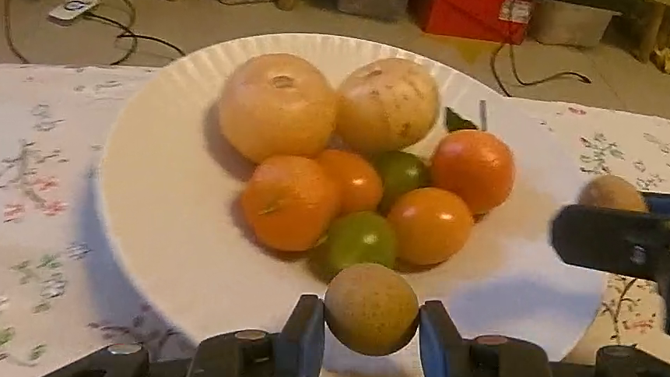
Prompt: Which side of the frame, right or left, is free of the white plate at (169, 174)?
A: right B: left
Response: A

Prompt: If this picture were projected onto a translucent screen, which side would the white plate at (169, 174) be on for someone watching from behind it: right or left?
A: right B: left
Response: A

